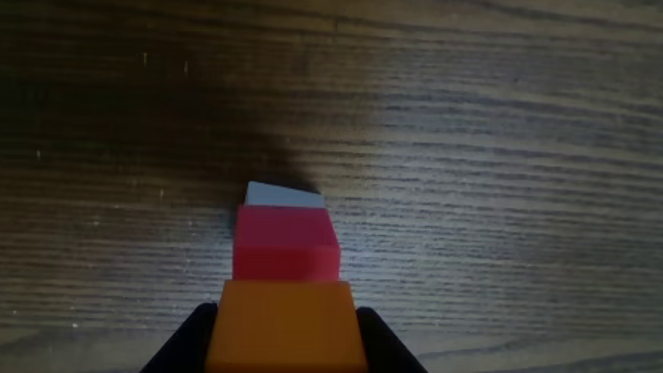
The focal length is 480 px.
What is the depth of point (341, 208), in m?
0.168
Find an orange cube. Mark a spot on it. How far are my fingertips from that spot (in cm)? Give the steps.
Where the fingertips would meet: at (280, 335), depth ≈ 9.6 cm
Orange cube: at (284, 366), depth ≈ 7.4 cm
Ahead = object depth − fingertip depth = 7.4 − 9.6 = -2.2 cm
Right of the fingertips ≈ 0.1 cm
Down from the fingertips ≈ -0.4 cm
Distance = √(ahead² + right² + down²) = √((-2.2)² + 0.1² + (-0.4)²) = 2.2 cm
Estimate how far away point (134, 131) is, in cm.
15.8
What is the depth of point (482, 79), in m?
0.159
